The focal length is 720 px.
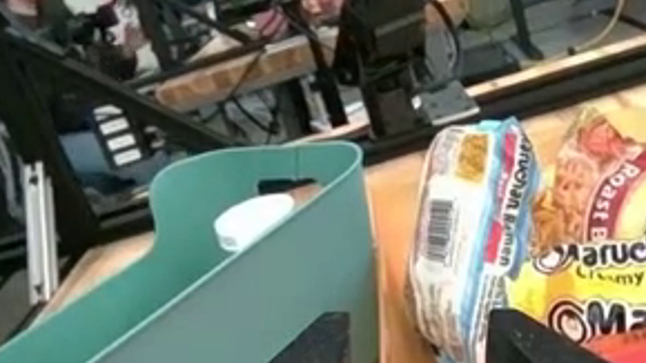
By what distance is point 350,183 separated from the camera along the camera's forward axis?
37.7cm

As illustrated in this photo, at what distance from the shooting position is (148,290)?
490mm

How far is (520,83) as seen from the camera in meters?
0.80

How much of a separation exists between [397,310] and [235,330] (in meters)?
0.12

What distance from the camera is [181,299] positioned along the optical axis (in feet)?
0.89

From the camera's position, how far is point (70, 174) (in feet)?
2.62

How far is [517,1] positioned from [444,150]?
3.69m

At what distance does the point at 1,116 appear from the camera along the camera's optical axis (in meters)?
0.77

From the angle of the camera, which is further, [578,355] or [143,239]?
[143,239]

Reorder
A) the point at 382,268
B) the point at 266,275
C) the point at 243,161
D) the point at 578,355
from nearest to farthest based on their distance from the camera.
the point at 578,355 < the point at 266,275 < the point at 382,268 < the point at 243,161

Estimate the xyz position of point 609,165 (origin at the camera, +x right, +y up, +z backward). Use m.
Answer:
(0.147, 0.008, -0.364)

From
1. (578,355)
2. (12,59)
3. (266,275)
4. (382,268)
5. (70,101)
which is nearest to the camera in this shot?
(578,355)

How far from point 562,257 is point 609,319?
0.03 meters

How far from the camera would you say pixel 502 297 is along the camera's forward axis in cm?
32.3

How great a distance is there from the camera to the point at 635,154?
1.185ft

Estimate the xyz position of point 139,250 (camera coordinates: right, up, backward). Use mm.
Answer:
(-193, -74, -773)

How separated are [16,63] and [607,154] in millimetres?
608

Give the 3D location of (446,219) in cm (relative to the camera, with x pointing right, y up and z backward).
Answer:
(6.1, -1.9, -35.3)

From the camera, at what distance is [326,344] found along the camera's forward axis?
0.294 ft

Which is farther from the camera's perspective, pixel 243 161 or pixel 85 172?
pixel 85 172

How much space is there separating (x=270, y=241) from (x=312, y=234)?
3.5 centimetres

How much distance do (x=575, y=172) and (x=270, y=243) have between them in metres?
0.17

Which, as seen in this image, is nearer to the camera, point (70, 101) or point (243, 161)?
point (243, 161)
